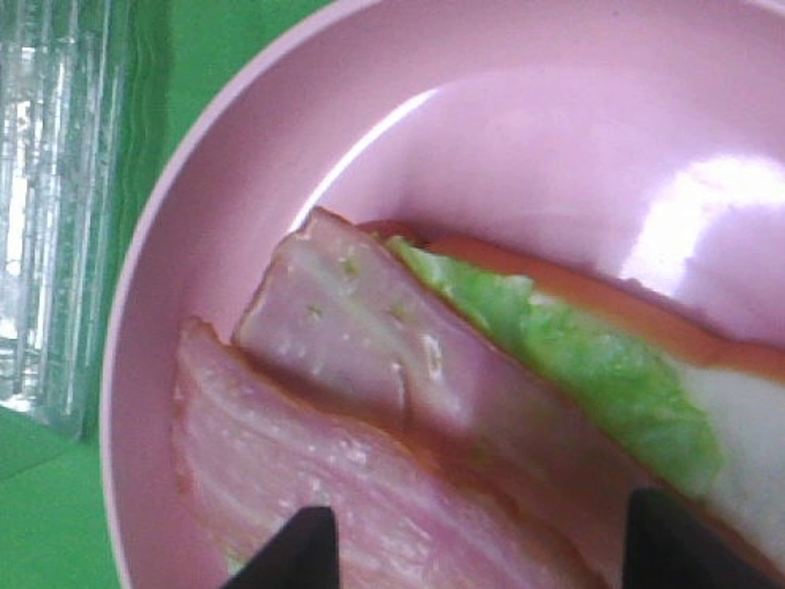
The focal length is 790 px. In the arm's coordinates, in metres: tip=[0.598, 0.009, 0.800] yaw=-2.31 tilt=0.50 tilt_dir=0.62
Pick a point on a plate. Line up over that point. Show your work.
Plate: at (758, 162)
Where the gripper would land: (530, 496)
Offset right in the image ≈ 0.028 m
Offset up in the image ≈ 0.058 m
Image right, in the arm's axes = (cos(yaw), sin(yaw)) = (cos(-2.31), sin(-2.31)) = (-0.674, -0.739)
Image up, in the arm's axes = (-sin(yaw), cos(yaw)) = (0.739, -0.674)
Move = offset right · image right + offset up · image up = 0.028 · (-0.674, -0.739) + 0.058 · (0.739, -0.674) = (0.024, -0.060) m
New position = tip + move = (0.598, 0.009) + (0.024, -0.060) = (0.622, -0.051) m
Distance to move = √(0.024² + (-0.060)²) = 0.065 m
Lined up to begin with (within 0.02 m)? 0.065 ≥ 0.02, so no
